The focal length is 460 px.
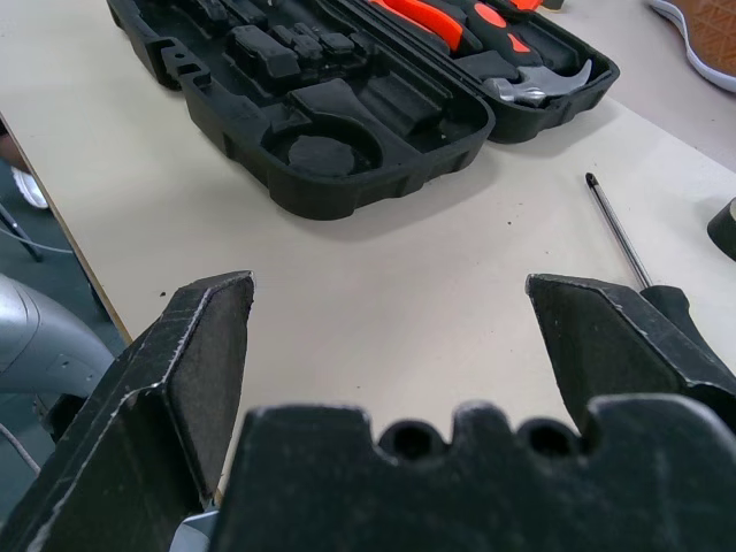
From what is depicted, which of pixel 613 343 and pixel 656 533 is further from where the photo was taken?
pixel 613 343

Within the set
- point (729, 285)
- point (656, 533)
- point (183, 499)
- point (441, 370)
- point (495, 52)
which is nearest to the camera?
point (656, 533)

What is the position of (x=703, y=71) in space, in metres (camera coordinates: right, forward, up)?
(0.315, 0.415, 0.186)

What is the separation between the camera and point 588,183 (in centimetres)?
27.9

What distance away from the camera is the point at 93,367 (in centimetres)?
46.0

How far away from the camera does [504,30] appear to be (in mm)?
330

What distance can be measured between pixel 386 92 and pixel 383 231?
0.105m

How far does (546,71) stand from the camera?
311mm

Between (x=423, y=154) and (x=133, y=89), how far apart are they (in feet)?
0.556

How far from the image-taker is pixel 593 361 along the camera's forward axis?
7.8cm

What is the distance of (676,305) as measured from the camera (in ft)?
0.678

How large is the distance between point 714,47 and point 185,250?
48.3 centimetres

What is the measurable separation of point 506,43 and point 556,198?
13.2cm

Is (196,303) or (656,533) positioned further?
(196,303)

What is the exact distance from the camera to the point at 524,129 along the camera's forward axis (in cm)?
28.2

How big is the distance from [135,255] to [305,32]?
19.2 cm

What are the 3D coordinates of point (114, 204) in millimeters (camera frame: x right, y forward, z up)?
(-110, 200, 31)

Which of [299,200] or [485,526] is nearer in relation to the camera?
[485,526]

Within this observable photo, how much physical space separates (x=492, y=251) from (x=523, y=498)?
0.634 feet

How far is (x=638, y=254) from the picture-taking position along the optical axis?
0.808ft

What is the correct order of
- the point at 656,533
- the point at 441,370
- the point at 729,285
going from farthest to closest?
the point at 729,285 > the point at 441,370 > the point at 656,533

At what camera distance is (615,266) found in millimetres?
237

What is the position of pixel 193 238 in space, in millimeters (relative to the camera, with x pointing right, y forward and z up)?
(-73, 196, 15)
